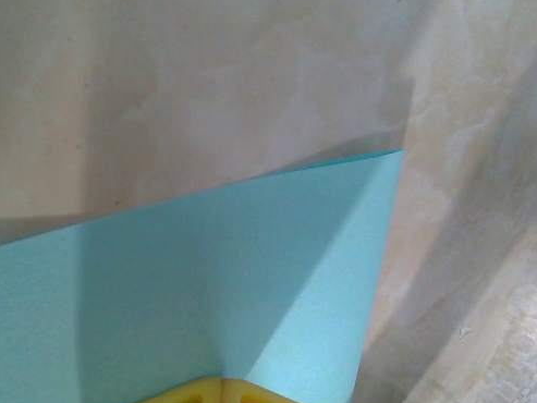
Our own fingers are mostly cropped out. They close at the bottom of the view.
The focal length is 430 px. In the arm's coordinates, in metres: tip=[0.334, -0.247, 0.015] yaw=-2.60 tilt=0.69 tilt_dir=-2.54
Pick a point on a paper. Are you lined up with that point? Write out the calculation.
Paper: pixel (46, 332)
Where the gripper would land if it went straight down: (217, 398)
Error right in the image ≈ -0.033 m
Error up in the image ≈ 0.032 m
Image right, in the arm's axes = (cos(yaw), sin(yaw)) = (cos(-2.60), sin(-2.60)) = (-0.857, -0.516)
Image up, in the arm's axes = (-sin(yaw), cos(yaw)) = (0.516, -0.857)
Move = error right * image right + error up * image up = -0.033 * (-0.857, -0.516) + 0.032 * (0.516, -0.857) = (0.045, -0.010) m
Target = tip + move = (0.334, -0.247) + (0.045, -0.010) = (0.379, -0.257) m
Distance to move = sqrt(0.045^2 + (-0.010)^2) = 0.046 m
Lined up (within 0.02 m)? 0.046 >= 0.02, so no
